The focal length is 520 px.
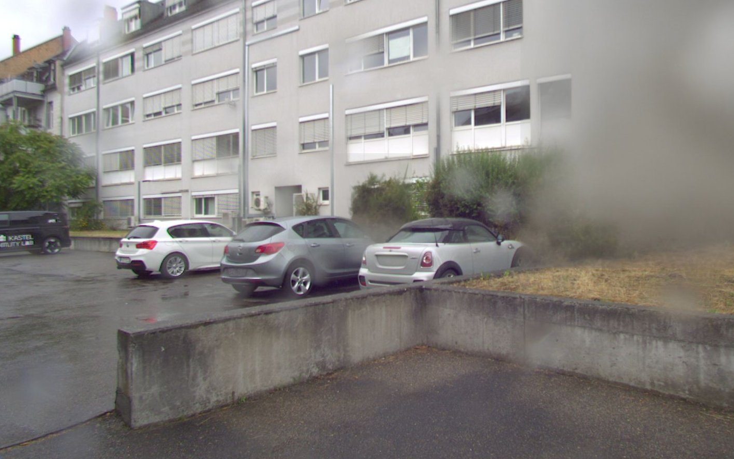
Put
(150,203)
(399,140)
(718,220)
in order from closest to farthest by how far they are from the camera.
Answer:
(718,220) < (399,140) < (150,203)

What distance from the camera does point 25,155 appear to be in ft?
111

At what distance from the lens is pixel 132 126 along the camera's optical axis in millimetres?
33712

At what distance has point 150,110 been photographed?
107 feet

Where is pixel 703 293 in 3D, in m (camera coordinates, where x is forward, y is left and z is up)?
(4.55, -3.04, -0.56)

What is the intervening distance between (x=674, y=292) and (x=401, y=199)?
13.7 metres

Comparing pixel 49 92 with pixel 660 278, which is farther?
pixel 49 92

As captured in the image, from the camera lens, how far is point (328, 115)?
2301 centimetres

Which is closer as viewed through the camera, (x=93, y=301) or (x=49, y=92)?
(x=93, y=301)

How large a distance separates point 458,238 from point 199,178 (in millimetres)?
23869

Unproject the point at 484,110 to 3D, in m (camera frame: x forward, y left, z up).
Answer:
(22.12, -5.12, 5.02)

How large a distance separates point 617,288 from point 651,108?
38.4 feet

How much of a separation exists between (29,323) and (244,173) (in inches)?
752

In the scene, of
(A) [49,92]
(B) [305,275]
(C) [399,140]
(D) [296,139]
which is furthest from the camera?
(A) [49,92]

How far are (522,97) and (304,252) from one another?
1492 centimetres

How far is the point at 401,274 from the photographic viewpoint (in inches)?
318

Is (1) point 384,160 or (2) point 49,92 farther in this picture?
(2) point 49,92

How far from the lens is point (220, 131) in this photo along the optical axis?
27.9 metres

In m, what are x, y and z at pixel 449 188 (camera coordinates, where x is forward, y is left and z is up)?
(13.60, -2.18, 1.06)

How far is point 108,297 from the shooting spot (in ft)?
35.1

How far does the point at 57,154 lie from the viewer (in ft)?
114

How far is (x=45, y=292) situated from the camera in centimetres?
1160

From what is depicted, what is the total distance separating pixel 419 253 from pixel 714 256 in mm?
5175
